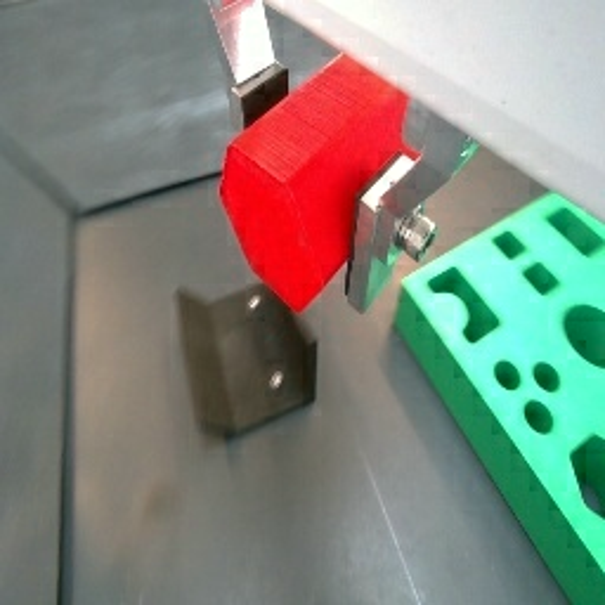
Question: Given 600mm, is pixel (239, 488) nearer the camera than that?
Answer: Yes.

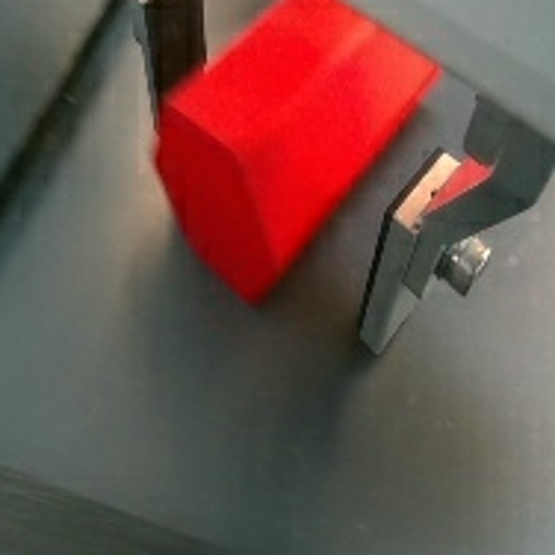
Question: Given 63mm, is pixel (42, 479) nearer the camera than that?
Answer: No.

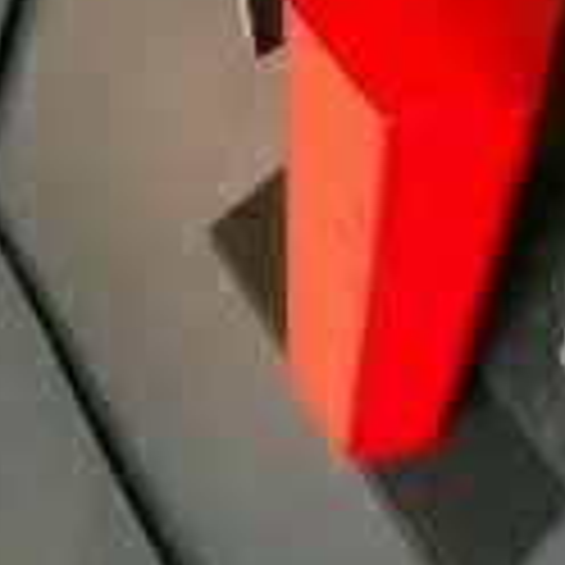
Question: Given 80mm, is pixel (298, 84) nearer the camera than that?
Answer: No.

